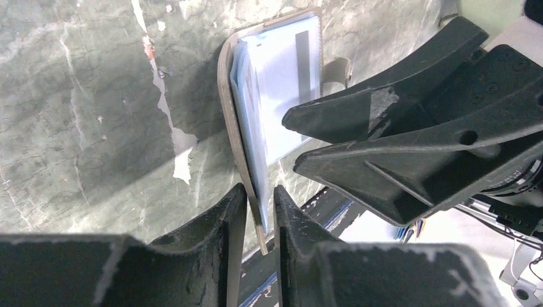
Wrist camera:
The depth of the spot at pixel (419, 206) is 16 cm.
Weighing the spot at pixel (369, 45) against the spot at pixel (408, 62) for camera distance, the nearer is the spot at pixel (408, 62).
Comparing the spot at pixel (66, 115) with the spot at pixel (102, 213), the object at greater depth is the spot at pixel (102, 213).
Of the spot at pixel (25, 148) and the spot at pixel (244, 70), the camera is closer to the spot at pixel (25, 148).
Taking depth into account, the spot at pixel (408, 62) and the spot at pixel (102, 213) are 19 cm apart.
The 3D distance between the spot at pixel (419, 206) and the spot at pixel (66, 115) comes to 19 cm.
